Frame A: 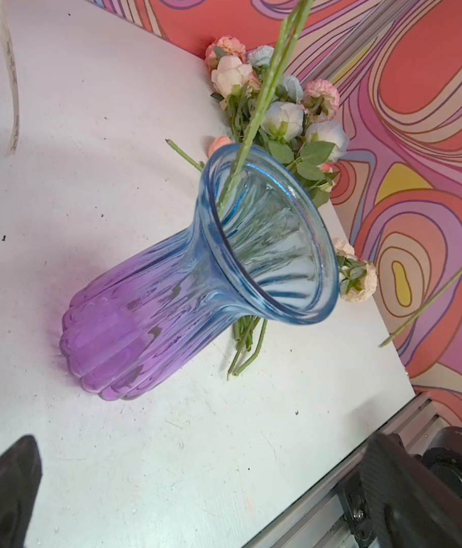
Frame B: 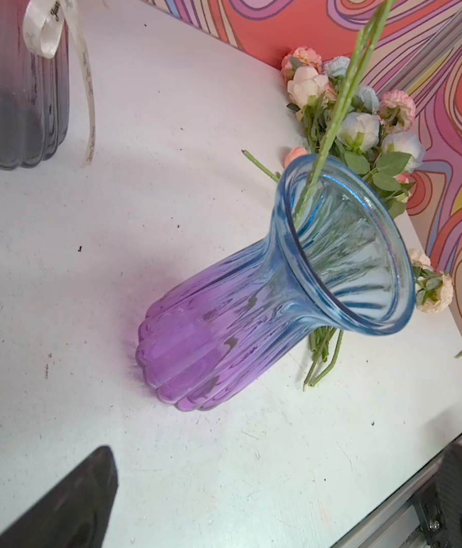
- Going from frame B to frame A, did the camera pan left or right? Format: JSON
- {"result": "right"}
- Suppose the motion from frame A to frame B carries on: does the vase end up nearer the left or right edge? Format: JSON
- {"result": "right"}
